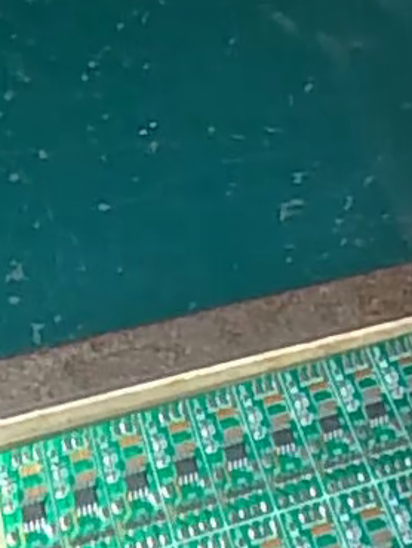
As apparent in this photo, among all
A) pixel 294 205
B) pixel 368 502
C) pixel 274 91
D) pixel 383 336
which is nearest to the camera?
pixel 368 502

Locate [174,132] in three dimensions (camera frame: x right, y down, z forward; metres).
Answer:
(-0.011, -0.049, 0.298)

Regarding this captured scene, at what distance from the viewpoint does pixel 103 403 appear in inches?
8.24

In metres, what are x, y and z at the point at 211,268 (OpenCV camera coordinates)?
(0.002, -0.002, 0.265)

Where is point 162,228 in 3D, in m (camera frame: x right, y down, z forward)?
(-0.014, -0.014, 0.273)

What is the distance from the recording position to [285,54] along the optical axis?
0.323m

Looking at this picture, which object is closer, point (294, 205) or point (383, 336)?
point (383, 336)

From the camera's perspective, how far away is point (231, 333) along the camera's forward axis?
21.8 cm

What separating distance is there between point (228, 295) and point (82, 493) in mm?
81

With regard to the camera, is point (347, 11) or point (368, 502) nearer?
point (368, 502)

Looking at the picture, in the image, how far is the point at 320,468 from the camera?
8.09 inches

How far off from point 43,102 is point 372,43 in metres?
0.126

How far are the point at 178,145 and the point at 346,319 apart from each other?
10.3 centimetres

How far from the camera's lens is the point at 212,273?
0.264 meters

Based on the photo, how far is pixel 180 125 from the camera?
0.301 m

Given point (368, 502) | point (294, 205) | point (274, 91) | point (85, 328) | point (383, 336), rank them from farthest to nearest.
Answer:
point (274, 91) → point (294, 205) → point (85, 328) → point (383, 336) → point (368, 502)

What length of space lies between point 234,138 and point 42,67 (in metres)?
0.080

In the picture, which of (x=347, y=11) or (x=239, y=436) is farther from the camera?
(x=347, y=11)

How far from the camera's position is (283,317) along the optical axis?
22.0cm

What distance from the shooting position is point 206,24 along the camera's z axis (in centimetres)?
33.2

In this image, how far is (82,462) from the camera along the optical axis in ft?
0.674

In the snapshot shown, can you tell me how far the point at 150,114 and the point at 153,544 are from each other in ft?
0.517

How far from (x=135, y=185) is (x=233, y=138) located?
0.039 metres
